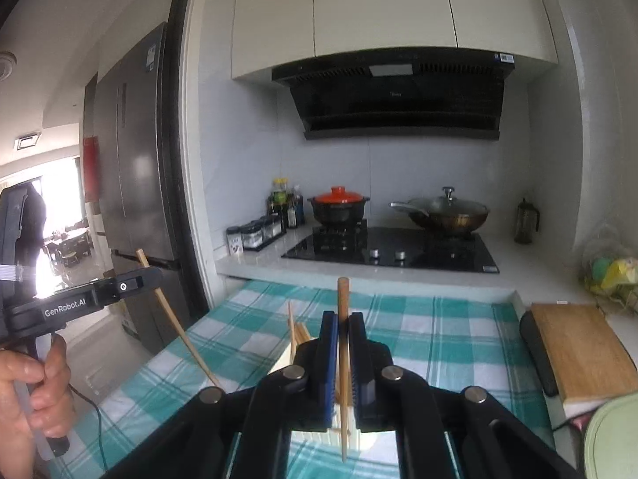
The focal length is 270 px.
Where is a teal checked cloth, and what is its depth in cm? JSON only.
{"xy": [433, 338], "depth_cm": 58.2}
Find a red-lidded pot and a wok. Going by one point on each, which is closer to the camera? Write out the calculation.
Red-lidded pot: pixel (341, 206), depth: about 99.8 cm
Wok: pixel (447, 211), depth: about 84.0 cm
Depths: 84.0 < 99.8
Answer: wok
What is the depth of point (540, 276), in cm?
69.0
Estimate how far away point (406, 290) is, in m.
0.755
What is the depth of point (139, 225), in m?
1.002
